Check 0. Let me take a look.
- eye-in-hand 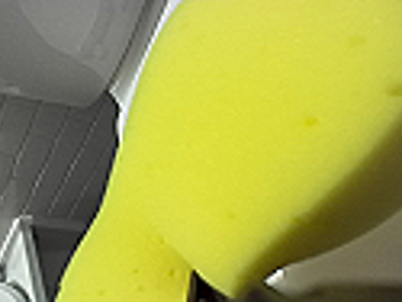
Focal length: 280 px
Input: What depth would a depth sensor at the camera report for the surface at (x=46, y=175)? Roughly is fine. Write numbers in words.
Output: Eighty-two centimetres.
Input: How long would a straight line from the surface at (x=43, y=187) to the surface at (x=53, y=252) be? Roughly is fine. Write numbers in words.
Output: Thirty-one centimetres.
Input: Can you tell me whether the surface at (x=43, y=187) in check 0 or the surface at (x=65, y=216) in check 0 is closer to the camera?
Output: The surface at (x=43, y=187) in check 0.
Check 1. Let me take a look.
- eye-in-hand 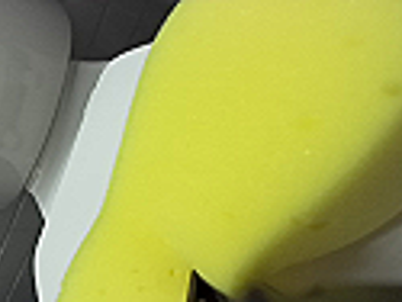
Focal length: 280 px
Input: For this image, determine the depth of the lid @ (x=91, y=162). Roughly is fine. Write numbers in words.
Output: Twenty-seven centimetres.
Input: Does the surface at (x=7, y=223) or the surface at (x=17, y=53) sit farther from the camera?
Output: The surface at (x=7, y=223).
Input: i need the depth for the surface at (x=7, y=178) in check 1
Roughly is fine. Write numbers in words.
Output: Thirty-seven centimetres.
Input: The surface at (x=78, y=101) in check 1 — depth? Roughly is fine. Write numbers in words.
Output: Thirty-six centimetres.
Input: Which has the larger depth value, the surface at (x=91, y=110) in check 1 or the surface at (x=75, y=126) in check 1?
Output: The surface at (x=75, y=126) in check 1.
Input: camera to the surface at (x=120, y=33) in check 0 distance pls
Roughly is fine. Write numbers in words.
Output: Fifty centimetres.
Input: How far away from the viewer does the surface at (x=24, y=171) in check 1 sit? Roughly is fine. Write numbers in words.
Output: Thirty-eight centimetres.
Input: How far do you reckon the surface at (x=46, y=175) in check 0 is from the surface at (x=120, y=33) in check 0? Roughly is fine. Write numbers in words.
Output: Fifty-four centimetres.
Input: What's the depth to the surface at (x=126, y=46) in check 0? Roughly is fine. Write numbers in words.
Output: Fifty-two centimetres.
